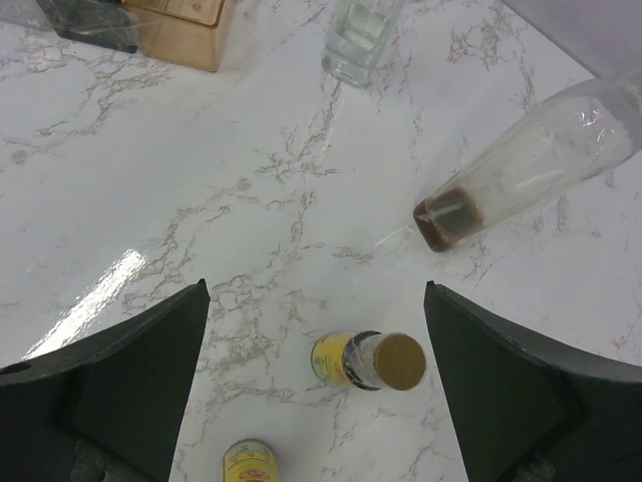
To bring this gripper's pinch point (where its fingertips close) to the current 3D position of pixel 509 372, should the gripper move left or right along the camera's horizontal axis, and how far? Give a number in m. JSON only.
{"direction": "right", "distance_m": 0.043}

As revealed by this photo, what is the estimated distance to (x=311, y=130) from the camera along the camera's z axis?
0.401 m

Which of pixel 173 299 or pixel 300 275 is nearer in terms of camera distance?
pixel 173 299

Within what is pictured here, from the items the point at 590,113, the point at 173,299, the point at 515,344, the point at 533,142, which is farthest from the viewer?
the point at 533,142

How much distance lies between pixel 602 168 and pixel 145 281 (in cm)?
33.6

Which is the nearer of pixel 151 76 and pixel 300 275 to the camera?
pixel 300 275

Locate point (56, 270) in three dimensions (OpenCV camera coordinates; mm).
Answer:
(-217, 24, 321)

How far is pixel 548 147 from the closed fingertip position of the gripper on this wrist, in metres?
0.175

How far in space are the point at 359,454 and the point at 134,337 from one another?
290mm

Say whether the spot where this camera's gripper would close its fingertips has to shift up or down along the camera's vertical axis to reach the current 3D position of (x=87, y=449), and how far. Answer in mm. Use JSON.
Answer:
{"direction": "down", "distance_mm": 19}

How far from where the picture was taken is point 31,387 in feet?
0.201

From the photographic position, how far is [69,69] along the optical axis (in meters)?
0.369

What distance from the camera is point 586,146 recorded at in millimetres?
215

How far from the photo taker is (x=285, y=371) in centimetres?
33.4

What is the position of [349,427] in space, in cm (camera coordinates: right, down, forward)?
(2.6, 15.7, 33.2)

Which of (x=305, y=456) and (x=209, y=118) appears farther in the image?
(x=209, y=118)

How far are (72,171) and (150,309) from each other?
294mm

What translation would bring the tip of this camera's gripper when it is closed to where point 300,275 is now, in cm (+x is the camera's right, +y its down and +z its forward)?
(-1.5, 1.0, 21.0)

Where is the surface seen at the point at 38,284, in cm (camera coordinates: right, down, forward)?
(-22.8, 3.5, 31.5)

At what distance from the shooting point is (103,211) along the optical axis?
341 mm

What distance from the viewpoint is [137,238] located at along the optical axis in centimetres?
34.0

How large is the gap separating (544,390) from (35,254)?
1.221 feet

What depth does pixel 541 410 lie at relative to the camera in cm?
7.2

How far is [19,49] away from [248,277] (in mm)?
305

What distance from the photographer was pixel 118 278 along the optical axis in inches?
12.93

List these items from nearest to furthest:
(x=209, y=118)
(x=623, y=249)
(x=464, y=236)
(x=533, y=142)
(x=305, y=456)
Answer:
(x=533, y=142), (x=305, y=456), (x=464, y=236), (x=209, y=118), (x=623, y=249)

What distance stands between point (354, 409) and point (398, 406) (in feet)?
0.133
